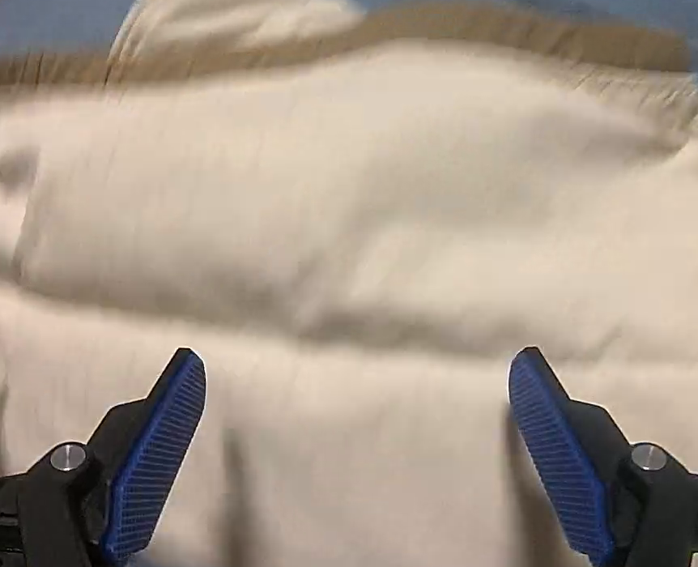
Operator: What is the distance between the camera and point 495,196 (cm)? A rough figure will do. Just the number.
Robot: 17
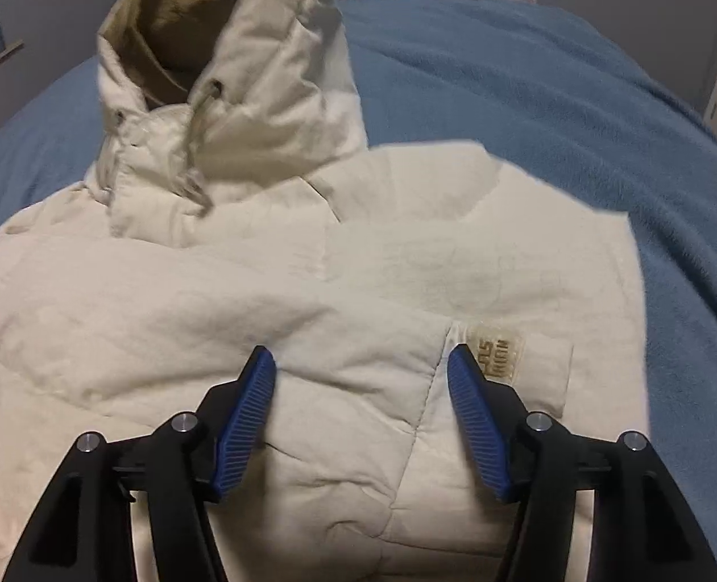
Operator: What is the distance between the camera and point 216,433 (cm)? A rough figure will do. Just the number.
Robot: 8
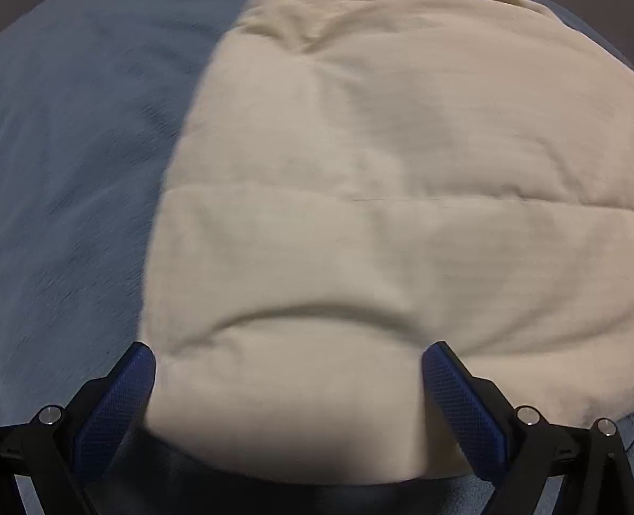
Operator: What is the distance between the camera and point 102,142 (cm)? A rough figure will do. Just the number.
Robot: 22
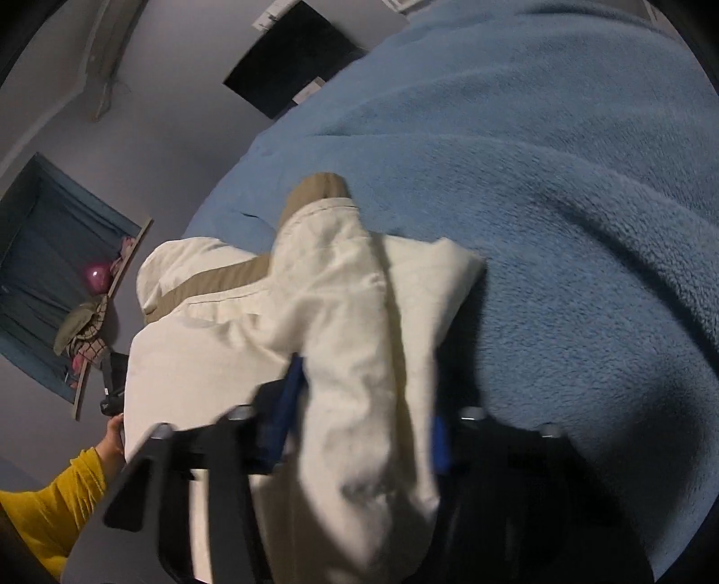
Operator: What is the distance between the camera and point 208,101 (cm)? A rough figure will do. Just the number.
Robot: 138
